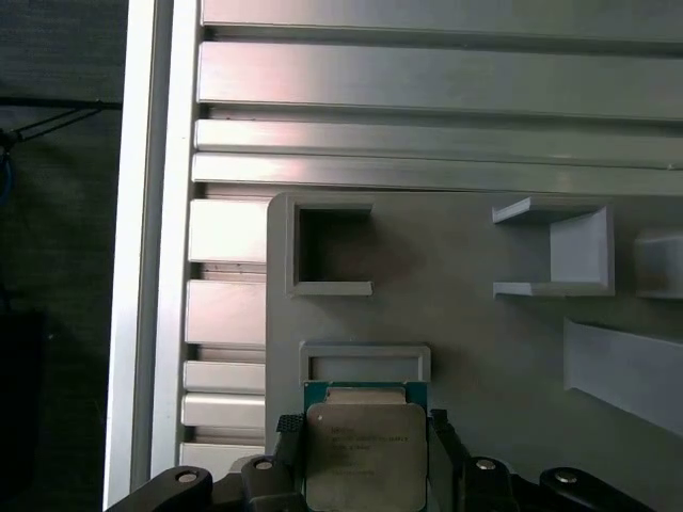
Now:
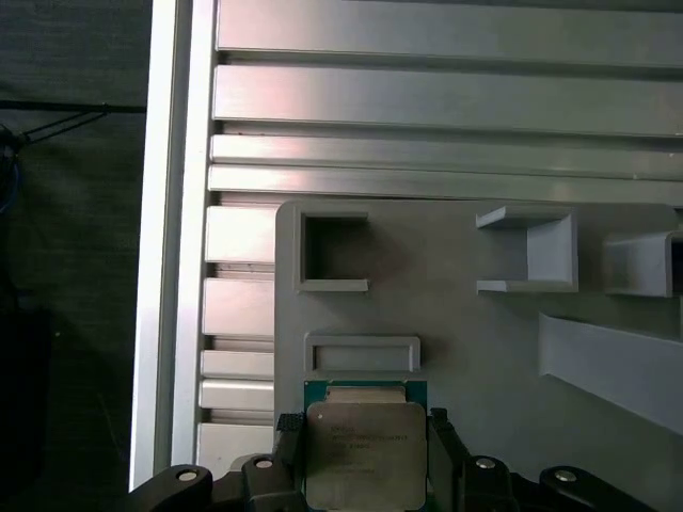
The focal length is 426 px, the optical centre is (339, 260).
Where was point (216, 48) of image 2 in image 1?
[201, 23]
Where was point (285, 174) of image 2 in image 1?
[277, 163]
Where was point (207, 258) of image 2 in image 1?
[191, 258]
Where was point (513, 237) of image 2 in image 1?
[533, 233]
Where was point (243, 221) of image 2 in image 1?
[231, 216]
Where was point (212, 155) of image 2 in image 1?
[197, 142]
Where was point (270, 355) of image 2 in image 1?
[261, 366]
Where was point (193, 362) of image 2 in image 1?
[175, 373]
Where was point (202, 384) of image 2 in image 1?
[184, 399]
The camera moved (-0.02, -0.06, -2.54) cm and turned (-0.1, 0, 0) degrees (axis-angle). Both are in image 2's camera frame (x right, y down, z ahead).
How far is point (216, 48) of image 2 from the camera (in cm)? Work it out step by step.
Match in image 1: (201, 23)
Lens distortion: small
Corrected for the turn = (201, 23) rotated by (0.1, 0, 0) degrees = (201, 22)
Shift in y = 22 − 48 = -26 px
Pixels from centre = 22 − 260 = -238 px
Depth = (focal length × move down − pixels from centre × move ahead) ÷ shift = (426 × (-0.06) − (-238) × (-2.54)) ÷ (-26) = (-25.56 − 604.52) ÷ (-26) = -630.08 ÷ (-26) = 24.2 cm
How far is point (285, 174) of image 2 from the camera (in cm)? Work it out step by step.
Match in image 1: (277, 163)
Lens distortion: small
Corrected for the turn = (277, 163) rotated by (0.1, 0, 0) degrees = (277, 162)
Shift in y = 162 − 174 = -12 px
Pixels from centre = 162 − 260 = -98 px
Depth = (focal length × move down − pixels from centre × move ahead) ÷ shift = (426 × (-0.06) − (-98) × (-2.54)) ÷ (-12) = (-25.56 − 248.92) ÷ (-12) = -274.48 ÷ (-12) = 22.9 cm
